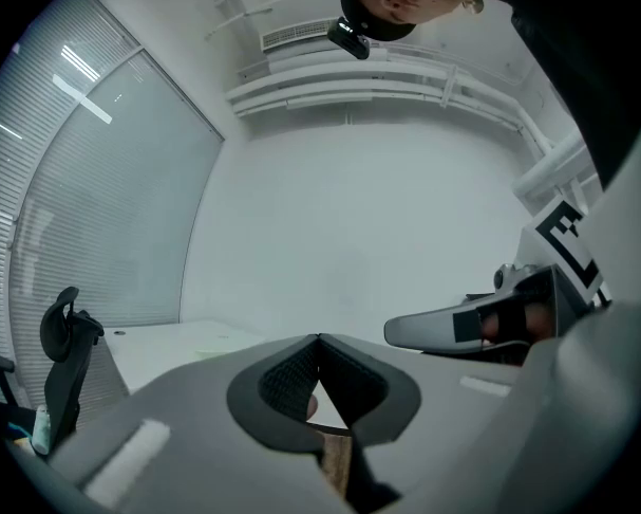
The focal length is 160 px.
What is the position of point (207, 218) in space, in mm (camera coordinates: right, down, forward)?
(-940, -325, 1149)

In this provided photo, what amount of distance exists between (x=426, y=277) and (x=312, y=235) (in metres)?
0.83

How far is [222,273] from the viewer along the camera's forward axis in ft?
4.02

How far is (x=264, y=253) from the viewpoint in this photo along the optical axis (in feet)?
3.87

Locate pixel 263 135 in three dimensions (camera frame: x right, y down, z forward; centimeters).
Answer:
(-62.6, -133.4, 145.5)

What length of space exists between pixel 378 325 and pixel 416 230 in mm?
690

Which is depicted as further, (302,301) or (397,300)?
(302,301)

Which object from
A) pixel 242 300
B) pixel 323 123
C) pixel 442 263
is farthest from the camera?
pixel 323 123

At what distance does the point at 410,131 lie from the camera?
1.14m

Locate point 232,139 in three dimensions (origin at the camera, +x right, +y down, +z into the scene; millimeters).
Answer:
(-868, -1174, 1256)

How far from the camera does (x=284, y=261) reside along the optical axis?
1136 millimetres

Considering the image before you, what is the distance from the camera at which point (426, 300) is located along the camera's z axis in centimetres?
90.2

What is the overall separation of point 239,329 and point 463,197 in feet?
6.55

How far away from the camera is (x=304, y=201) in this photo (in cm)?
119.3

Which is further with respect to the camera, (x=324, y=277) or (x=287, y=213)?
(x=287, y=213)

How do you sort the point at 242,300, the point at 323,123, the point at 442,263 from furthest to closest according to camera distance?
the point at 323,123 → the point at 242,300 → the point at 442,263

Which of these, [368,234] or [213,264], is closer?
[368,234]

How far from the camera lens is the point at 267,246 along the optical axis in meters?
1.19

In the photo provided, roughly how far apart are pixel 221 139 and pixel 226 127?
5.69 inches

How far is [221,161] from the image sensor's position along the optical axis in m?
1.19

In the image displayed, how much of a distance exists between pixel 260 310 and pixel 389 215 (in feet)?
3.81

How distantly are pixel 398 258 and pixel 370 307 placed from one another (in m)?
0.37

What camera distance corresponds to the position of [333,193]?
1.16 metres
